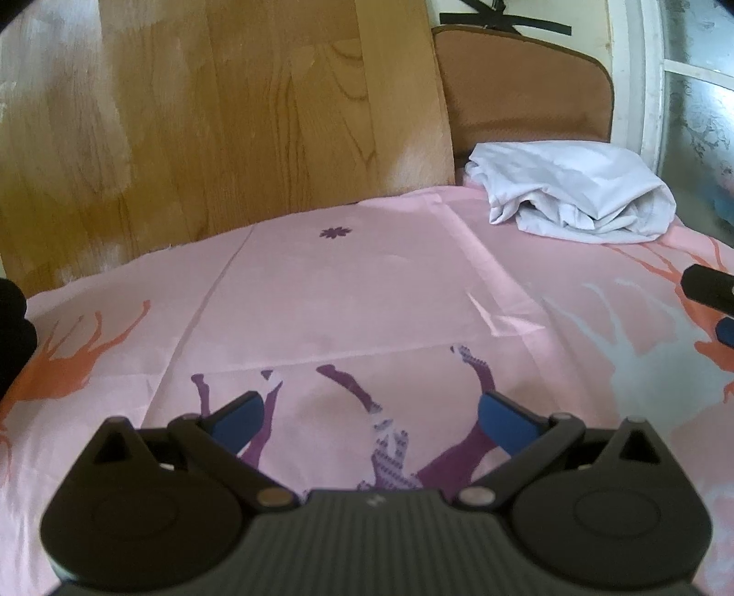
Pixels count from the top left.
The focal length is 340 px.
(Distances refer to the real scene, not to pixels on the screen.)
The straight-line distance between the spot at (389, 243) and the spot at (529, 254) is 12.5 cm.
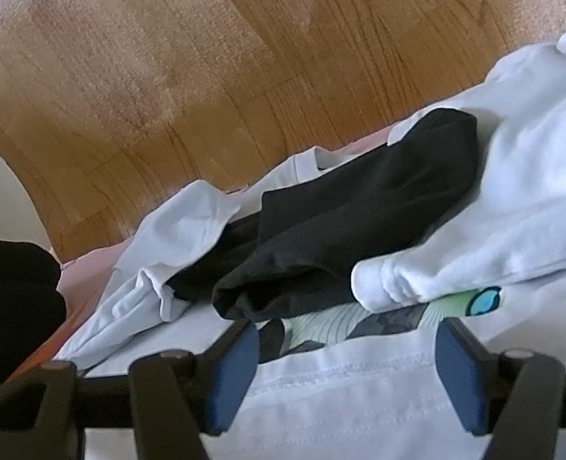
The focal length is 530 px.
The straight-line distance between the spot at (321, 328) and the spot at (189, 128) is 38.0 cm.
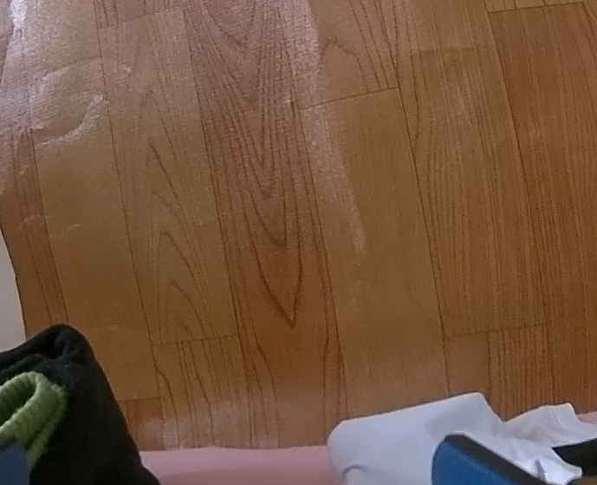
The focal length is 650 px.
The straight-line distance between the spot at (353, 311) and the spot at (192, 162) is 16.3 cm.
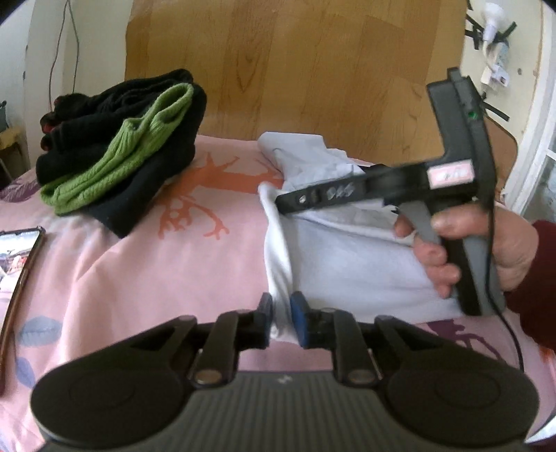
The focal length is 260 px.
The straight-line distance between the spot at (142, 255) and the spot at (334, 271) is 14.5 cm.
